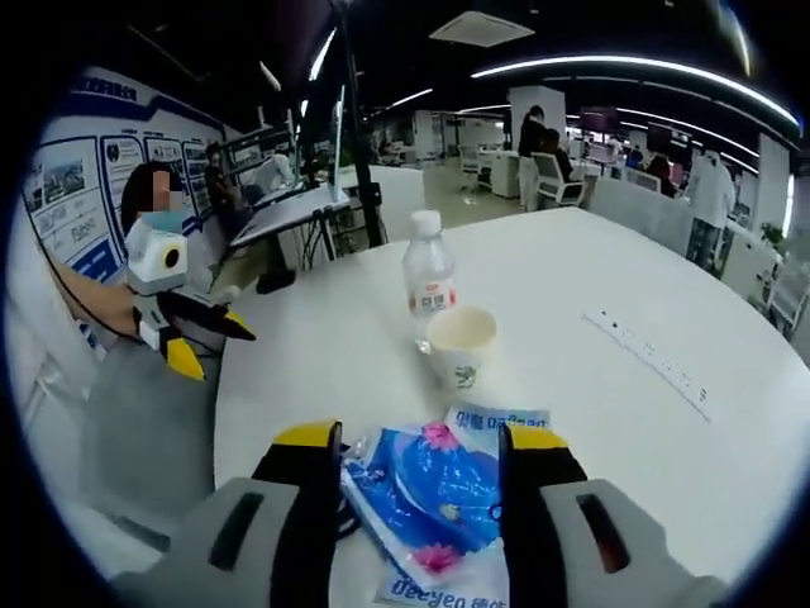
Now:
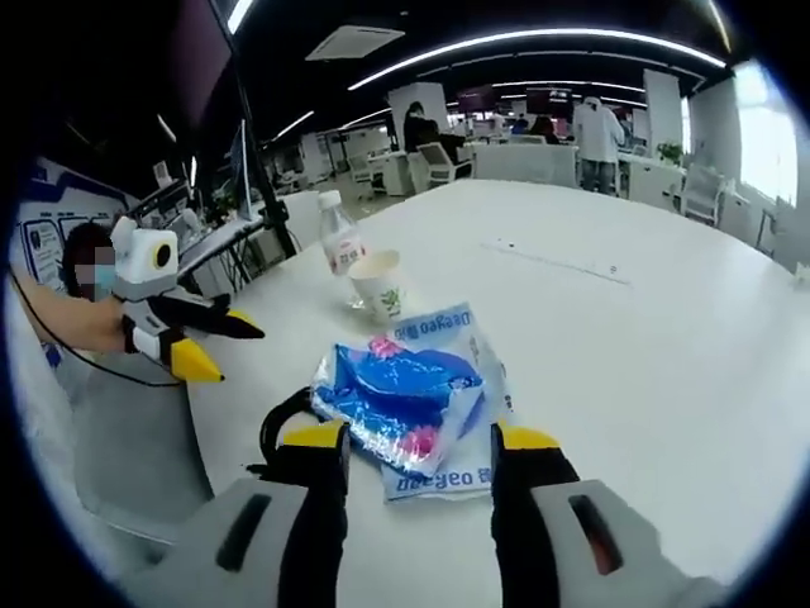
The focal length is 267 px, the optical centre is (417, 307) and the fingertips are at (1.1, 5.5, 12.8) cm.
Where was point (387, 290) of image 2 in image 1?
[466, 365]
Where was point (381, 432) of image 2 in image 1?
[399, 535]
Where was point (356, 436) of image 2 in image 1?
[372, 523]
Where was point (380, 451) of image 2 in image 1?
[391, 548]
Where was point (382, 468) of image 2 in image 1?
[387, 561]
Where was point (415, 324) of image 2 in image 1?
[483, 416]
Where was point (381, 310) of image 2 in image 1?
[452, 379]
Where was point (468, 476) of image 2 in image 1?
[462, 602]
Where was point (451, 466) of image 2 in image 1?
[450, 589]
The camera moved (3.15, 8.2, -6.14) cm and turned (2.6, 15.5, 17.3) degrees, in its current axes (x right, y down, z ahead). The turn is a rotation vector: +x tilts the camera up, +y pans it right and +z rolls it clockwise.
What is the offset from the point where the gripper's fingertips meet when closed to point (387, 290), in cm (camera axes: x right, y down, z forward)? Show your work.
In image 1: (466, 365)
Lens distortion: small
With the camera's turn undone = (466, 365) rotated by (-2.6, -15.5, -17.3) degrees = (411, 370)
Disparity in y = 370 - 290 = 80 px
Pixels from centre = 370 - 307 = 63 px
Depth = (focal length * move down - pixels from centre * move ahead) / disparity = (267 * 8.2 - 63 * (-6.14)) / 80 = (2189.4 - (-386.82)) / 80 = 2576.22 / 80 = 32.2 cm
Right of the camera = (x - centre x) * depth / focal length = (387 - 417) * 32.2 / 267 = -3.6 cm
Down from the camera = (y - centre y) * depth / focal length = (290 - 307) * 32.2 / 267 = -2.1 cm
From the fingertips = (right, down, depth) - fingertips = (-3.6, -2.1, 32.2) - (1.1, 5.5, 12.8) = (-4.7, -7.6, 19.4) cm
Would closing now pinch that exact spot? no
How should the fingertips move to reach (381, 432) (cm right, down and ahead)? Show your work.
In image 1: (399, 535)
Lens distortion: too large to triangulate
Estimated depth: about 20.1 cm
Right of the camera: about -3.0 cm
Down from the camera: about 10.3 cm
From the fingertips = (right, down, depth) - fingertips = (-3.0, 10.3, 20.1) - (1.1, 5.5, 12.8) = (-4.1, 4.8, 7.3) cm
Would closing now pinch that exact spot? no
